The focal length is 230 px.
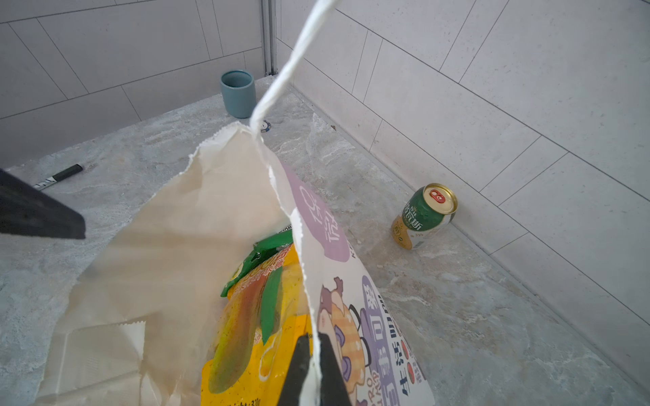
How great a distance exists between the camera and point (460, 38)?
1.098 feet

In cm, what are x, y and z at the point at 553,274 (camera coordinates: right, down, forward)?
(41.4, 8.9, 39.3)

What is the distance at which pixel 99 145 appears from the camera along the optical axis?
0.470m

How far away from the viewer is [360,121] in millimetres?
547

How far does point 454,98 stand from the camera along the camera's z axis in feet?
1.239

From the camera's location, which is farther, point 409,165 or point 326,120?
point 326,120

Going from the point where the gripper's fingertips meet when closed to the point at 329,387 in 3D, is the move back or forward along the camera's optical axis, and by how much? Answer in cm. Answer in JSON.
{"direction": "back", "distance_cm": 2.9}

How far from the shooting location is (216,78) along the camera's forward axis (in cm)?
62.9

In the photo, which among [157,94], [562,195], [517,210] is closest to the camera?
[562,195]

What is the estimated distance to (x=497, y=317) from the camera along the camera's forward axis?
1.254 ft

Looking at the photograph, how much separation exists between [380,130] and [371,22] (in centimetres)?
18.5

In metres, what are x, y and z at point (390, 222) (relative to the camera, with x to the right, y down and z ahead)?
(0.153, 0.008, 0.452)

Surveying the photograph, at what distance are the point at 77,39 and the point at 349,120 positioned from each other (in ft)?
1.818

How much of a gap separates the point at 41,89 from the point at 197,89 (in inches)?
11.36

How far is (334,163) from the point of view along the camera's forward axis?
0.516 metres

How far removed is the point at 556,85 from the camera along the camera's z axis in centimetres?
28.7

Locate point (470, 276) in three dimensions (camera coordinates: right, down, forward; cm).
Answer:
(28.5, 9.8, 41.4)

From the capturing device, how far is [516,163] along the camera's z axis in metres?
0.357

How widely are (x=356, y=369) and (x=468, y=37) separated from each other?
0.431m

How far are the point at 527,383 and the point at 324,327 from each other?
440mm

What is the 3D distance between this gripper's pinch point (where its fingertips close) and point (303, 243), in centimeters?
4.2

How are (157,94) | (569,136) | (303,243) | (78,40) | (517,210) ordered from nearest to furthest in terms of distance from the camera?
(303,243) < (569,136) < (517,210) < (78,40) < (157,94)

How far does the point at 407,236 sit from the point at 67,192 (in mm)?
608

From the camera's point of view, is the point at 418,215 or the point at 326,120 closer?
the point at 418,215

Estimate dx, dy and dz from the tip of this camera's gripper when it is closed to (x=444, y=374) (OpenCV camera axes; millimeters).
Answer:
(193, 162, 238)

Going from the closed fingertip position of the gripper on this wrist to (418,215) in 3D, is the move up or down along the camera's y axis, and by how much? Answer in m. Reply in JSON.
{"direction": "up", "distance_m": 0.055}
